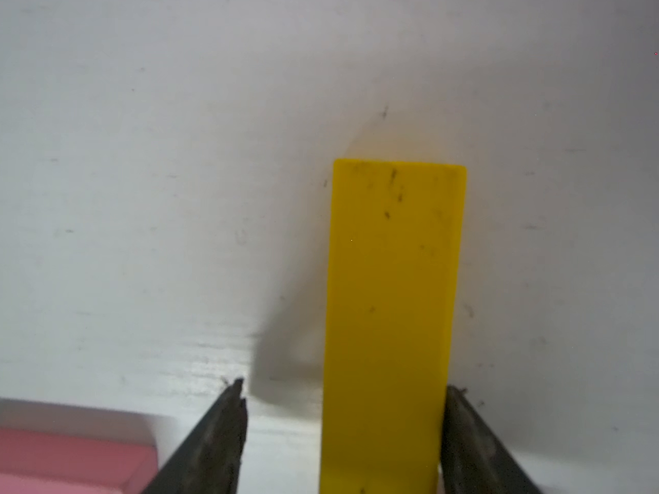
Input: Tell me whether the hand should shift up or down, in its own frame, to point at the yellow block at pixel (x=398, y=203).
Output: up
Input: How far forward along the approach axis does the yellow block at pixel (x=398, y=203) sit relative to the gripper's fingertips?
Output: roughly 0.010 metres
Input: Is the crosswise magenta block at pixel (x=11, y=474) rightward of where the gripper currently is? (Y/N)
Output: N
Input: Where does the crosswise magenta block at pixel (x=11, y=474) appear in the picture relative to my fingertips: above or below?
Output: below
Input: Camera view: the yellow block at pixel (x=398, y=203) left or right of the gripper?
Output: right
